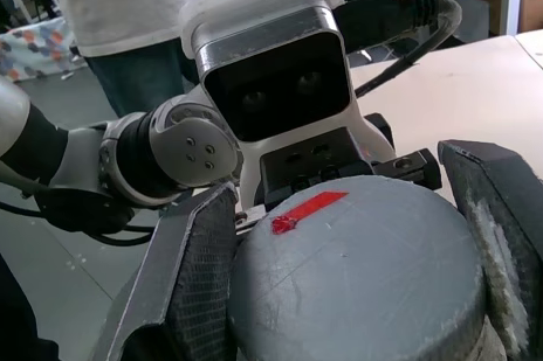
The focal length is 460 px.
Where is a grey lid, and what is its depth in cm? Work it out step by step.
Pixel: (366, 294)
Endpoints: (230, 305), (480, 264)
Span in pixels = sqrt((480 - 230)^2 + (305 - 264)^2) = 253 px
Actual span: about 4.3 cm
Depth = focal length * actual span / span in pixels = 460 * 4.3 / 253 = 7.8 cm
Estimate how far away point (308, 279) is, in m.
0.084
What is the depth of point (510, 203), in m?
0.067
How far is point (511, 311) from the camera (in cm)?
6.7
